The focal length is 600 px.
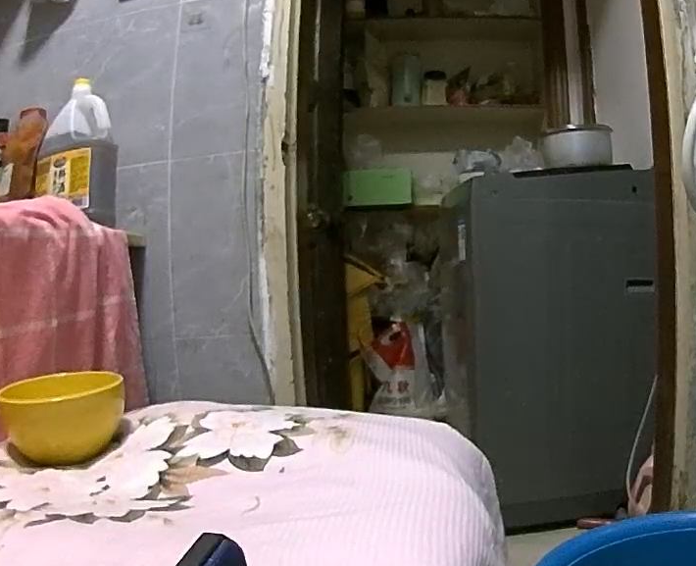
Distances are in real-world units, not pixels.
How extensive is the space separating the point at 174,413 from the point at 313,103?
1396mm

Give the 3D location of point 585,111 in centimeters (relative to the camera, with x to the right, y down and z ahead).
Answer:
(81.6, -63.7, 198.5)

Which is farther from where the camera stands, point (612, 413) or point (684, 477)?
point (612, 413)

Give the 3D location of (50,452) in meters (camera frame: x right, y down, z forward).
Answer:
(-0.284, 0.142, 0.497)

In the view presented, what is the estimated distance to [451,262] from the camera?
158.3cm

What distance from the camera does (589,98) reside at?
196.2cm

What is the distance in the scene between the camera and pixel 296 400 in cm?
100.5

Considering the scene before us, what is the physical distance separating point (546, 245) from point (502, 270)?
0.378ft

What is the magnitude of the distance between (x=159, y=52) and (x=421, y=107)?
1368 mm

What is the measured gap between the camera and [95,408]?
1.696ft

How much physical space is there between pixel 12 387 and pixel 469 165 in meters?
1.95

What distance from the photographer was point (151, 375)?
98.7 centimetres

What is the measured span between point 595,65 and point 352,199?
96.6 cm

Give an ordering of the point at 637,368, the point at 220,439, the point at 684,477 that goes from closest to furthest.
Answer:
the point at 220,439 → the point at 684,477 → the point at 637,368

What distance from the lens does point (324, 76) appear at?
1812 mm

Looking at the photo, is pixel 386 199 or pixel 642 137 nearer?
pixel 642 137

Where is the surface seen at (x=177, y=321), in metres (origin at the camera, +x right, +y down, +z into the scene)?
(-0.286, 0.056, 0.983)

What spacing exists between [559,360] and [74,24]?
1.25 meters

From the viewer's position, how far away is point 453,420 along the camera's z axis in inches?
66.31

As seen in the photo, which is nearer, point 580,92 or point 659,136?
point 659,136

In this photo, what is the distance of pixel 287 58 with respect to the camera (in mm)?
981

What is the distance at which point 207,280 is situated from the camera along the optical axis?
0.98 metres

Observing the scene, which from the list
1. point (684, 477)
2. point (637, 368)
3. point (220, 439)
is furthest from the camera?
point (637, 368)
